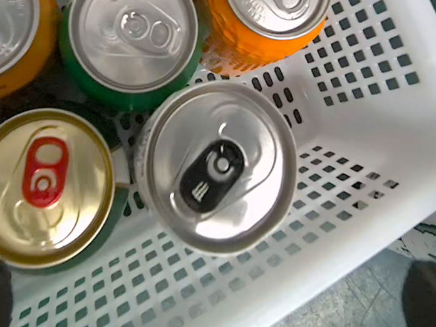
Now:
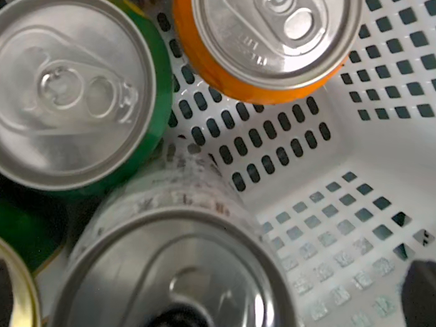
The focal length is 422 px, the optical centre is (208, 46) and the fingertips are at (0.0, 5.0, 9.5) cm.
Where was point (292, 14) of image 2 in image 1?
out of view
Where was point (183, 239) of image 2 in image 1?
[225, 104]
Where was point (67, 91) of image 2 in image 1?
[138, 28]
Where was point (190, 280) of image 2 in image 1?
[231, 127]
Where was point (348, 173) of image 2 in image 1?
[316, 146]
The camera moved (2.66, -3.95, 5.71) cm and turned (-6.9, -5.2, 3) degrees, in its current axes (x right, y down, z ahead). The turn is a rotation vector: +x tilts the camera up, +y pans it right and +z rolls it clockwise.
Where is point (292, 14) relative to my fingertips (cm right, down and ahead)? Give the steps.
Match in image 1: out of view, so can't triangulate
Depth ≈ 13.0 cm
Right of the camera = (x − centre x) × depth ÷ focal length = (292 − 208) × 13.0 ÷ 422 = 2.6 cm
Down from the camera = (y − centre y) × depth ÷ focal length = (14 − 46) × 13.0 ÷ 422 = -1.0 cm
Offset = (right, down, depth) − fingertips = (2.6, -1.0, 13.0) − (0.0, 5.0, 9.5) = (2.6, -6.0, 3.5) cm
Is that point where the fingertips would close? no
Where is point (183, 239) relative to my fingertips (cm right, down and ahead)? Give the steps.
Match in image 1: (225, 104)
Lens distortion: small
With the camera's turn undone = (225, 104) rotated by (6.9, 5.2, -3) degrees = (265, 51)
Disparity in y = 51 − 239 = -188 px
Pixels from centre = 51 − 46 = 5 px
Depth = (focal length × move down − pixels from centre × move ahead) ÷ disparity = (422 × (-3.95) − 5 × 5.71) ÷ (-188) = (-1666.9 − 28.55) ÷ (-188) = -1695.45 ÷ (-188) = 9.0 cm
Right of the camera ≈ -0.5 cm
Down from the camera ≈ 3.9 cm
Offset = (right, down, depth) − fingertips = (-0.5, 3.9, 9.0) − (0.0, 5.0, 9.5) = (-0.5, -1.1, -0.5) cm
Is that point where the fingertips would close? maybe
